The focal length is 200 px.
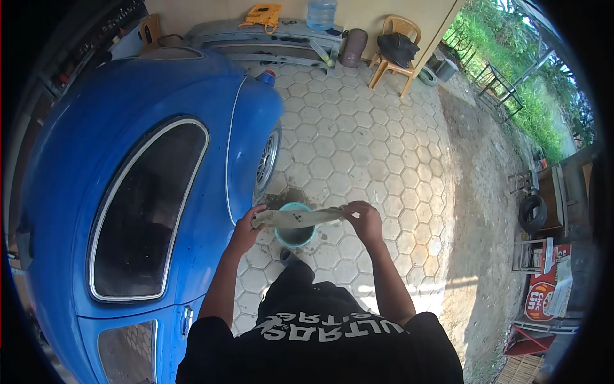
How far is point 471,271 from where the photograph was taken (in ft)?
5.143

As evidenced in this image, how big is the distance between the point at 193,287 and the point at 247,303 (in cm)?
80.3

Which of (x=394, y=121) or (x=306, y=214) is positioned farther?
(x=394, y=121)

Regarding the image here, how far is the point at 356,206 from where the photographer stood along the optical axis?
0.547 meters

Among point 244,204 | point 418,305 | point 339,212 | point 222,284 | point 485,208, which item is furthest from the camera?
point 485,208

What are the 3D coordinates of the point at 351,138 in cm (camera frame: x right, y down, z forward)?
(42.7, -56.2, 170.3)

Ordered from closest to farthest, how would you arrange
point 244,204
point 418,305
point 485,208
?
point 244,204 < point 418,305 < point 485,208

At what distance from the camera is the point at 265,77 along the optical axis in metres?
1.090

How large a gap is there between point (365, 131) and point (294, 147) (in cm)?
69.7

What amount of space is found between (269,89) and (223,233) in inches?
35.04

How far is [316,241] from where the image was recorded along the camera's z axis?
152.8 centimetres

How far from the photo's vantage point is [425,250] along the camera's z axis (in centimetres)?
155.3

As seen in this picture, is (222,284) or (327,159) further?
(327,159)

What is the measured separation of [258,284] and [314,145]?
49.17 inches

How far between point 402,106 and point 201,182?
213.9 centimetres

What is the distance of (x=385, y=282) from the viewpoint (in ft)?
1.443

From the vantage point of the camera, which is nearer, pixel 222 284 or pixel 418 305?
pixel 222 284

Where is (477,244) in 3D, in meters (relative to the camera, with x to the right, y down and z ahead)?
(2.075, 0.541, 1.638)

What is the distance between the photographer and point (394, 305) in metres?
0.411

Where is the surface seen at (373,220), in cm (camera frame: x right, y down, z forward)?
(17.8, 5.3, 49.0)

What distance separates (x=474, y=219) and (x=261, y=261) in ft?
7.971

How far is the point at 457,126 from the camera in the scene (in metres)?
1.939

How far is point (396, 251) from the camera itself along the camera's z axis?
5.079 feet
